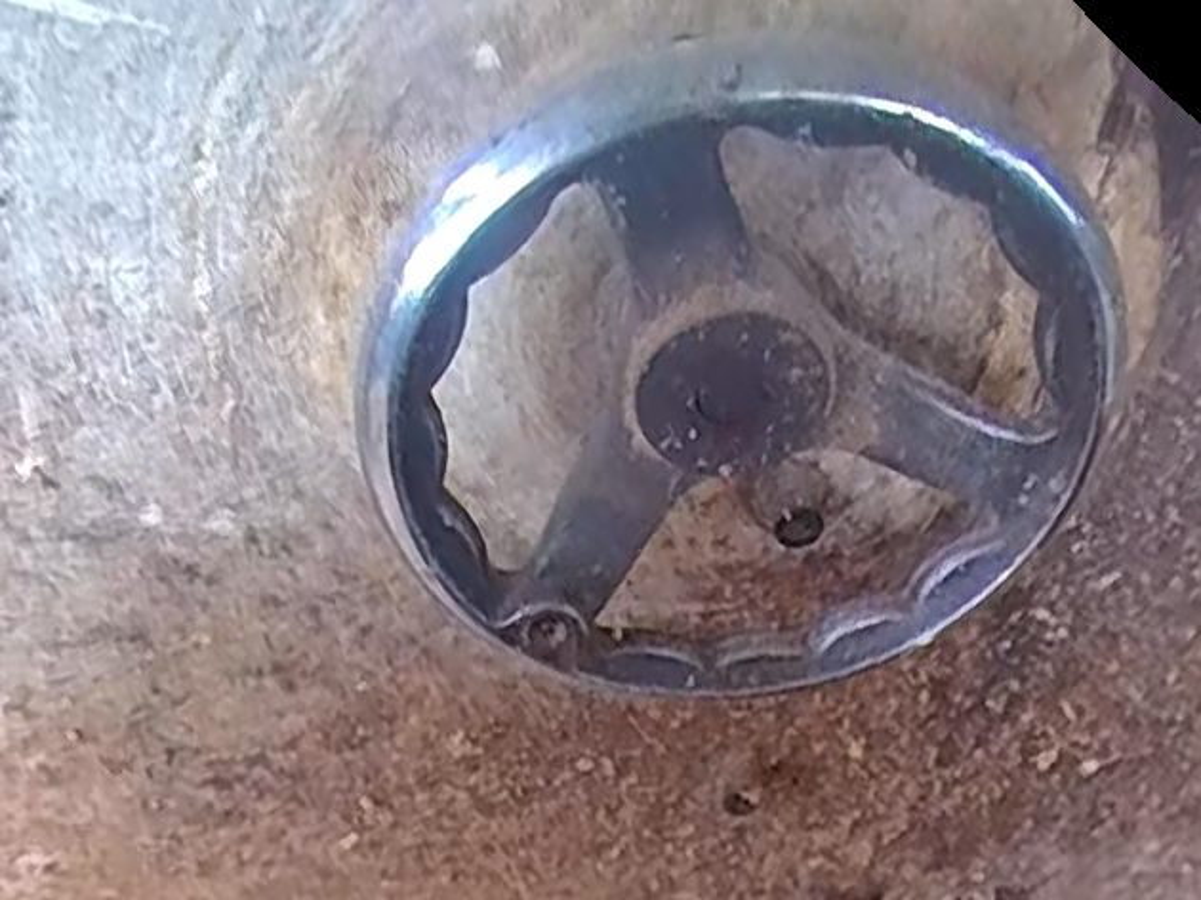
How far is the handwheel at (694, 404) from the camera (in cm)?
24.8
